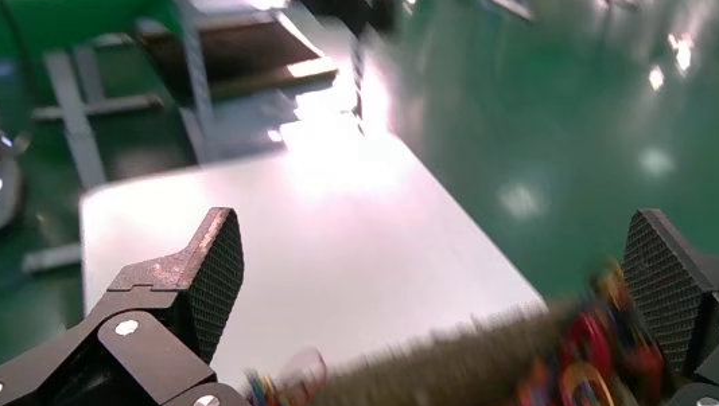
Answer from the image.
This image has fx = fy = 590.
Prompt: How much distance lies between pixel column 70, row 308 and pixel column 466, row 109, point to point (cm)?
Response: 166.4 cm

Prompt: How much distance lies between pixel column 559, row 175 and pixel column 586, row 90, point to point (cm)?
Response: 72.6 cm

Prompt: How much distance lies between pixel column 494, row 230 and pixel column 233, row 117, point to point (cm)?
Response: 87.8 cm

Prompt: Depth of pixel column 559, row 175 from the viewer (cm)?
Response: 209.1 cm

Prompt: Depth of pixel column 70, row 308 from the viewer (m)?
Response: 1.564 m

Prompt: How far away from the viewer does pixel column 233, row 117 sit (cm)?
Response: 174.3 cm

